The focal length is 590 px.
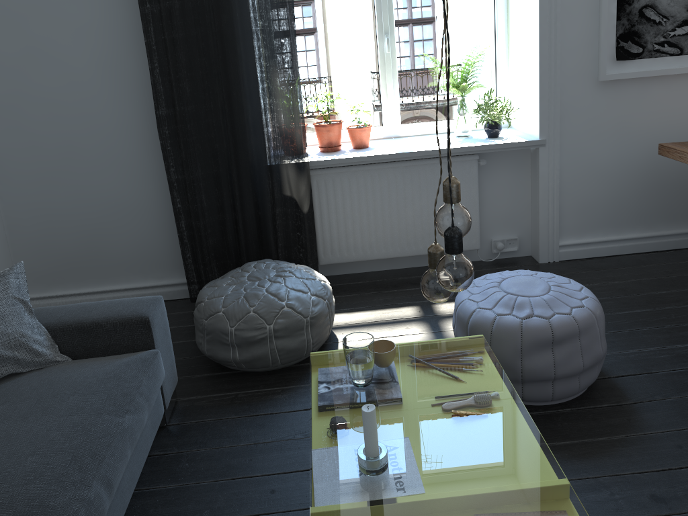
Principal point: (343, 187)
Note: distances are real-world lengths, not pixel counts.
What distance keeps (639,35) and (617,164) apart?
0.74 metres

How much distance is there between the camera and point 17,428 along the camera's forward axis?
69.1 inches

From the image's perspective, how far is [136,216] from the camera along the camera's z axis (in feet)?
11.3

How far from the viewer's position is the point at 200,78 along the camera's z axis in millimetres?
3128

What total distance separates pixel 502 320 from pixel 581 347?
303 millimetres

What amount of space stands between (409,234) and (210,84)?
1.44 meters

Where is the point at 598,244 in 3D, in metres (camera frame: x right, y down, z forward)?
(1.56, 0.35, 3.62)

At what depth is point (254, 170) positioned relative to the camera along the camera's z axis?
325 cm

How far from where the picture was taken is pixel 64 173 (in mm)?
3348

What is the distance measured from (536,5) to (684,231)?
1.67 m

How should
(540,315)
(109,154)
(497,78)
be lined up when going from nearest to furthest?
1. (540,315)
2. (109,154)
3. (497,78)

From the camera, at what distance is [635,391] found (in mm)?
2317

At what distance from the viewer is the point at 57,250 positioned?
3.45 meters

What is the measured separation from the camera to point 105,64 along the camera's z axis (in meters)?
3.22

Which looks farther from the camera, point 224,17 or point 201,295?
point 224,17

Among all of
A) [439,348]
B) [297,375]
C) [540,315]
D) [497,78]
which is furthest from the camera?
[439,348]

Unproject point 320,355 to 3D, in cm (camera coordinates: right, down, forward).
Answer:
(-45, 326, 1145)

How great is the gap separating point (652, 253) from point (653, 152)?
63 centimetres

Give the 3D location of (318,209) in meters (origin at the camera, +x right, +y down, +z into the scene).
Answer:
(-0.15, 0.13, 3.50)

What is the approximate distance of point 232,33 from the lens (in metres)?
3.09

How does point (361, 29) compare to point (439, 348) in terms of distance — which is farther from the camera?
point (439, 348)

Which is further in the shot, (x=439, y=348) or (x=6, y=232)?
(x=439, y=348)

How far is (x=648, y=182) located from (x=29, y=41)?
3612mm
